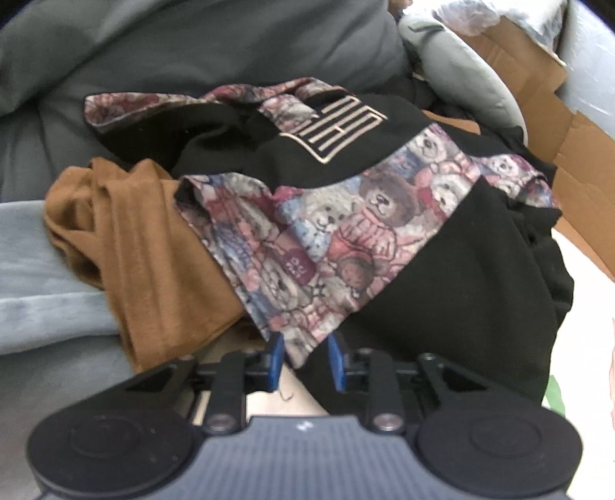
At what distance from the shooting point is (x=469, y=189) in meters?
0.18

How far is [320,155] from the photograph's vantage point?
19.2 centimetres

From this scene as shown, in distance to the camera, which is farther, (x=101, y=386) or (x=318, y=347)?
(x=318, y=347)

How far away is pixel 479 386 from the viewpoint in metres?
0.07

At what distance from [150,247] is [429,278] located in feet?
0.56

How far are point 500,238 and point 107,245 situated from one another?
25.2 cm

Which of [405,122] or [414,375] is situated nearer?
[414,375]

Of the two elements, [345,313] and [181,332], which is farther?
[345,313]

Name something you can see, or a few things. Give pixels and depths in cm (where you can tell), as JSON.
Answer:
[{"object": "beige line emblem", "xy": [341, 129], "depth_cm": 20.0}, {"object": "rust-brown garment", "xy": [146, 262], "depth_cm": 13.5}, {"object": "pale blue-grey fleece", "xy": [39, 277]}, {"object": "dark grey pillow", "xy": [192, 50], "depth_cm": 18.3}]

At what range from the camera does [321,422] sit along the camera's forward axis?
2.42 inches

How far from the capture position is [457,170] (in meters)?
0.18

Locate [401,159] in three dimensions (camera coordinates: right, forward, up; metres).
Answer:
(0.069, 0.185, 0.082)

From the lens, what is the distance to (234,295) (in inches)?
6.67

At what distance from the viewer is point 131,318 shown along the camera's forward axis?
0.408 ft

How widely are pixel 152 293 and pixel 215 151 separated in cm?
14.2

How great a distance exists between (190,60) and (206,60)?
0.02 m

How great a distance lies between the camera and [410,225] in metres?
0.18

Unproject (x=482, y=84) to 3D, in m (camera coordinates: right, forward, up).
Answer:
(0.225, 0.250, 0.240)
